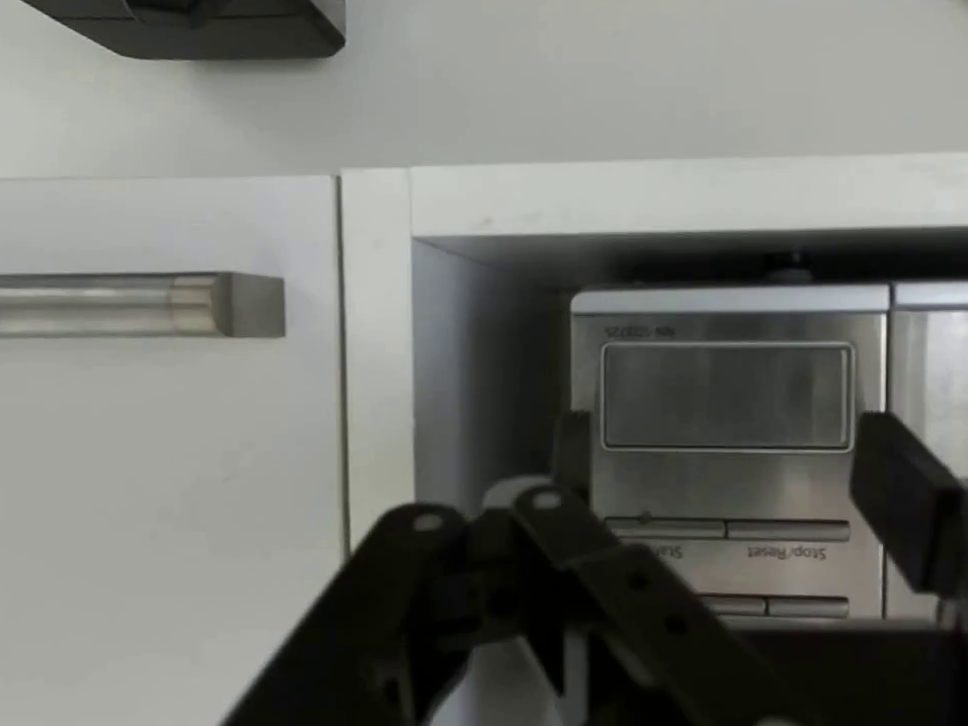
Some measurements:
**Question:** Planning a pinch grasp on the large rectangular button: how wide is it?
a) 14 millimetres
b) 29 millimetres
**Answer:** b

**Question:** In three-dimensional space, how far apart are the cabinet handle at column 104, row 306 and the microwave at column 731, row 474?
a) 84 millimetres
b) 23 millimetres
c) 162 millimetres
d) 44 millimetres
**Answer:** c

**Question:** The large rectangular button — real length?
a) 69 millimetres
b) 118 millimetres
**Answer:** a

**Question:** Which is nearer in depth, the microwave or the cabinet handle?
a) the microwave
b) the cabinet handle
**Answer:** b

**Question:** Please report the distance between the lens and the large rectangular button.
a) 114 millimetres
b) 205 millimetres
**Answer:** b

